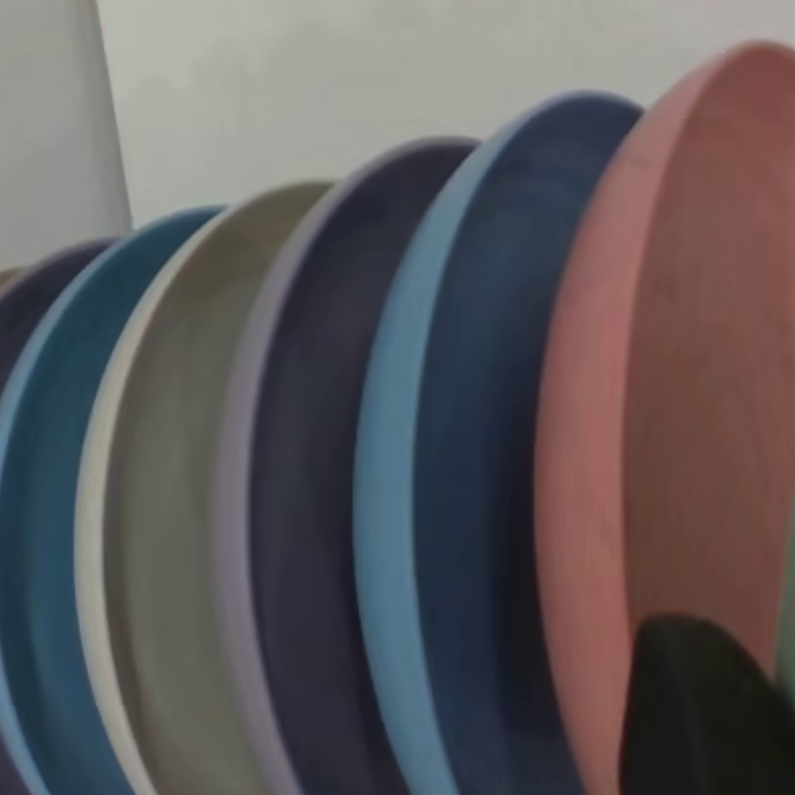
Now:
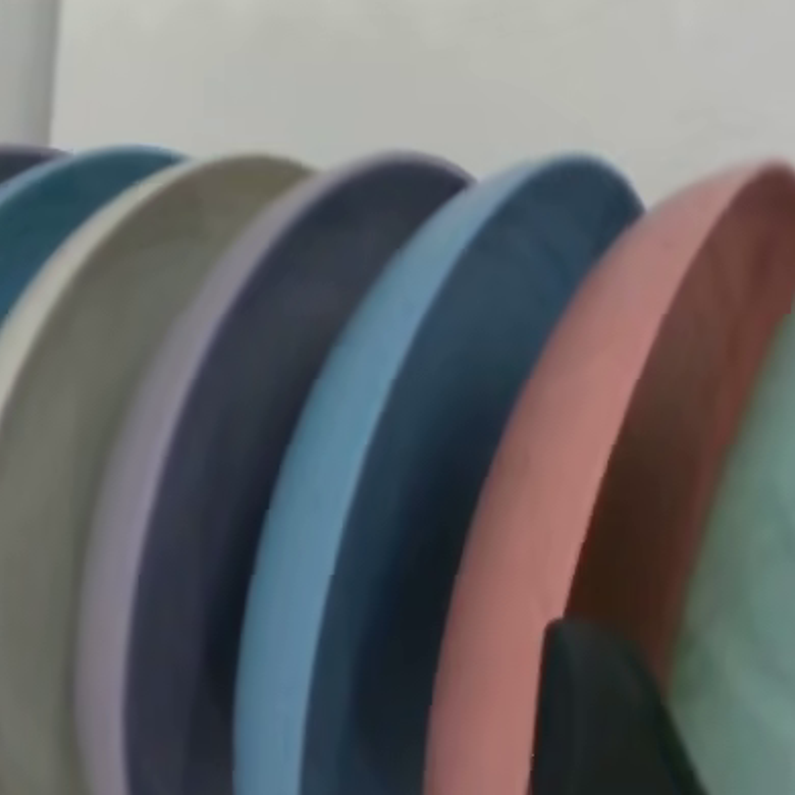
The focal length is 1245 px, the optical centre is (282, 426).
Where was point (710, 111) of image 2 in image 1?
out of view
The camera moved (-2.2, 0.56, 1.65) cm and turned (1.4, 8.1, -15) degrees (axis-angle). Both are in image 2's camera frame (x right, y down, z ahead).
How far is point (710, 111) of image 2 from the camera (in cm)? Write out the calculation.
In image 1: out of view, so can't triangulate
Depth by eye ≈ 36.7 cm
